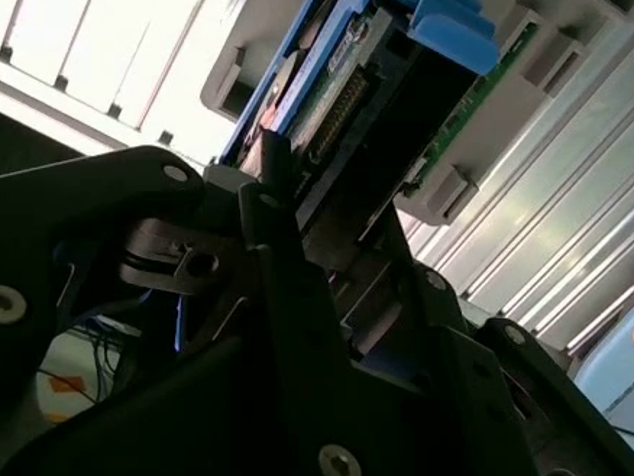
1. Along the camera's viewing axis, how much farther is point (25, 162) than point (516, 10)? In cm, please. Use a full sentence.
Relative to the camera, point (25, 162) is deeper than point (516, 10) by 89.5 centimetres.
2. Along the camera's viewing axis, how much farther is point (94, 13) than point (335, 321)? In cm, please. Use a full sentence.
Relative to the camera, point (94, 13) is deeper than point (335, 321) by 26.8 centimetres.
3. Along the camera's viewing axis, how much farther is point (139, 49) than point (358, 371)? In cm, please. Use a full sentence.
Relative to the camera, point (139, 49) is deeper than point (358, 371) by 28.2 centimetres.
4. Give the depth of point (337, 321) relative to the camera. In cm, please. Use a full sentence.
Point (337, 321) sits 9.1 centimetres from the camera.
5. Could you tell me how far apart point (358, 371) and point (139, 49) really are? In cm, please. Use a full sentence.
The segment joining point (358, 371) and point (139, 49) has a length of 34.2 centimetres.
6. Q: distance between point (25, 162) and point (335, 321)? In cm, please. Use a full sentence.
Point (25, 162) and point (335, 321) are 135.5 centimetres apart.
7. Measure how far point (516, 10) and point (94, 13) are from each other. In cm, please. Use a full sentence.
The distance from point (516, 10) to point (94, 13) is 26.7 centimetres.
